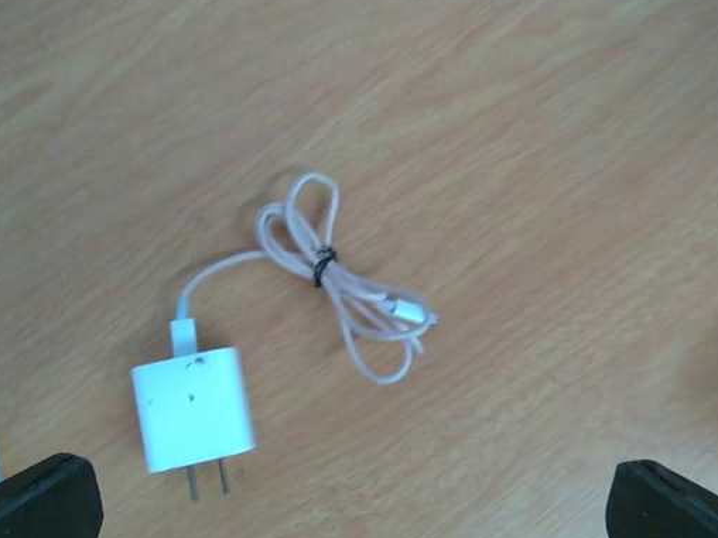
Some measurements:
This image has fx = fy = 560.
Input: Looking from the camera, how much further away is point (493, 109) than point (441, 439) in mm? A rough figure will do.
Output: Roughly 38mm
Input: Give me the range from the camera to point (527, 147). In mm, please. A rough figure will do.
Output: Roughly 275mm
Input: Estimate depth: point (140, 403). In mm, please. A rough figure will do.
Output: Roughly 213mm
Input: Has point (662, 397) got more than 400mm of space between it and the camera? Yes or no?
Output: No
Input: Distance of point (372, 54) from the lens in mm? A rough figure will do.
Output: Roughly 282mm
